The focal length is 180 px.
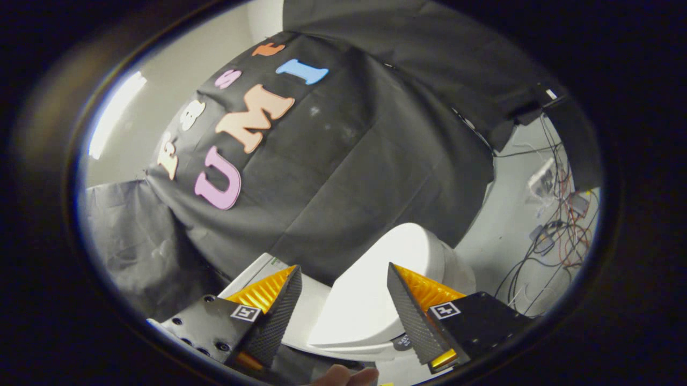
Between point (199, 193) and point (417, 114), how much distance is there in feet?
3.875

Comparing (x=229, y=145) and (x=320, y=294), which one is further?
(x=229, y=145)

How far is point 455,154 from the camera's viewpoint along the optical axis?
2.127ft

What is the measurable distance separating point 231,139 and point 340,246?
745 millimetres

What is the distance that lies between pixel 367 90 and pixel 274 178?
63.1 cm

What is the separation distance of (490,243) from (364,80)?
980 millimetres

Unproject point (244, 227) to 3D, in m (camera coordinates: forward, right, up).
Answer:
(0.699, -0.472, -0.144)

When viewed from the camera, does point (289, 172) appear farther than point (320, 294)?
Yes

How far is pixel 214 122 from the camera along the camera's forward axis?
61.5 cm

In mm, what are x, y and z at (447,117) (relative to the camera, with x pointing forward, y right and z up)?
(662, 487, 463)

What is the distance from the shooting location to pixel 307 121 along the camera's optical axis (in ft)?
2.184

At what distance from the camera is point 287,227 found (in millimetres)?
701

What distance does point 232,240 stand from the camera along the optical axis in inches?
27.63

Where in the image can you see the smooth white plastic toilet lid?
[370, 289]

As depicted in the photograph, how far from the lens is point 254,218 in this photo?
2.296ft

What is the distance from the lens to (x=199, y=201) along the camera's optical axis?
27.62 inches

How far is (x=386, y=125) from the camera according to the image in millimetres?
682
